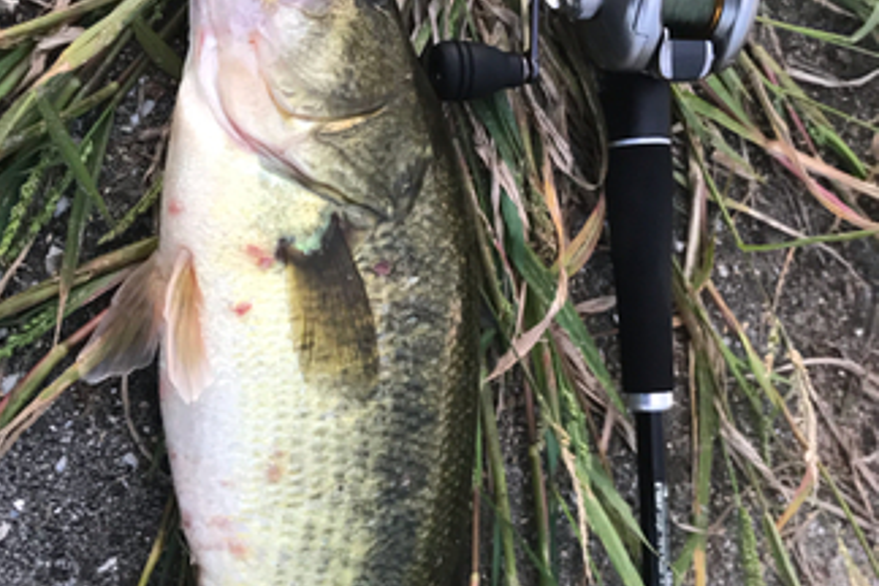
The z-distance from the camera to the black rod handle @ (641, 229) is 0.428 meters.
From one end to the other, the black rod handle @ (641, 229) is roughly 0.116 meters.
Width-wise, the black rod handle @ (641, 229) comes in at 0.021 meters.
